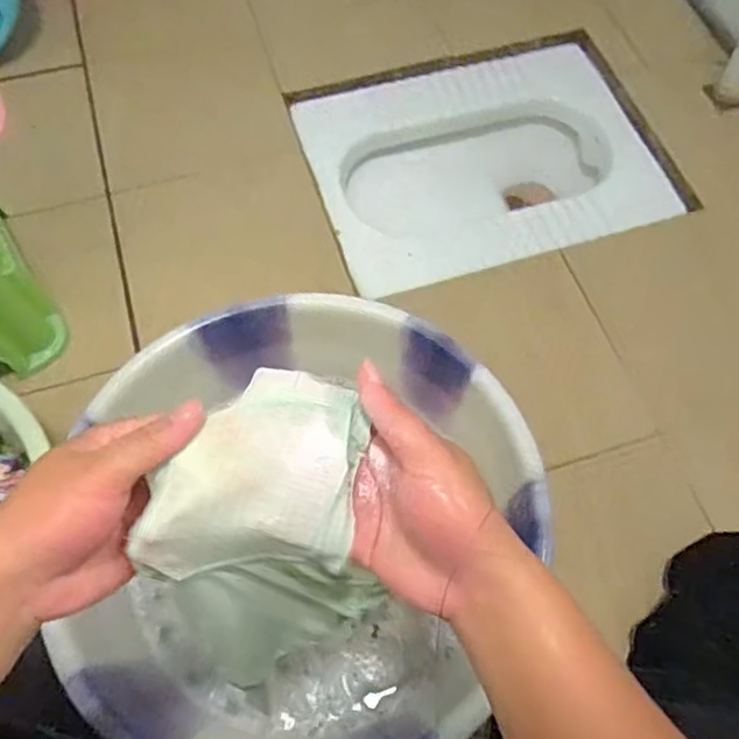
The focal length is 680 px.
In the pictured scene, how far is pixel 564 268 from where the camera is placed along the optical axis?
912mm

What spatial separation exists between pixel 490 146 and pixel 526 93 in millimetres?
114

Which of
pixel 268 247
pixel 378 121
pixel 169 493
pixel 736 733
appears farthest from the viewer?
pixel 378 121

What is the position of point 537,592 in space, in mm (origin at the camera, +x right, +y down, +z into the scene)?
(68, 90, 273)

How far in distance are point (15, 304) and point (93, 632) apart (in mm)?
407

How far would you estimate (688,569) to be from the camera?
2.360ft

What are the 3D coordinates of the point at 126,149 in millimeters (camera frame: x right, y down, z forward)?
(-364, -329, 1012)

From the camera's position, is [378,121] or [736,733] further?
[378,121]

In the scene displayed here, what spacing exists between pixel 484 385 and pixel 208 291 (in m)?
0.43

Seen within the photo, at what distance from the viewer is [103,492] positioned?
10.91 inches

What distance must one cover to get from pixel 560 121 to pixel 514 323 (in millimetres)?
342

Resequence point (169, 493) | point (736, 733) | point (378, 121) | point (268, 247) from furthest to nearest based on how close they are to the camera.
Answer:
point (378, 121) > point (268, 247) > point (736, 733) > point (169, 493)

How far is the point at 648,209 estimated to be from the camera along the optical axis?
0.97m

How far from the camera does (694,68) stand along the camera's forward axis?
1052mm

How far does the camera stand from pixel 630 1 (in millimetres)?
1088

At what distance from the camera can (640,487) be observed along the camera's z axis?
0.78 meters

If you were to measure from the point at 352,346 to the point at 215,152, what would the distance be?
48.4 cm

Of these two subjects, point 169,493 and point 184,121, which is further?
point 184,121

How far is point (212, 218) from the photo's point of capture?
97.2cm

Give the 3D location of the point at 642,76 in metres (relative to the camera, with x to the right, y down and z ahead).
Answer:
(0.445, -0.477, 1.101)

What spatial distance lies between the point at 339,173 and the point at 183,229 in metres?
0.25

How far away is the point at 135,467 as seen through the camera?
28.3cm

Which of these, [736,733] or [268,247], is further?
[268,247]
